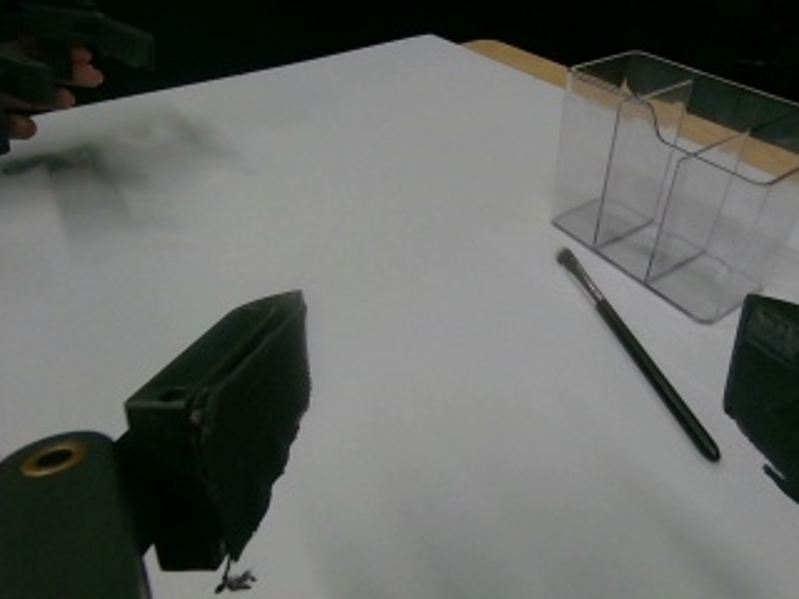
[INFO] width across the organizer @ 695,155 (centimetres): 13.0
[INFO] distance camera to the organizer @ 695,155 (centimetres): 25.6
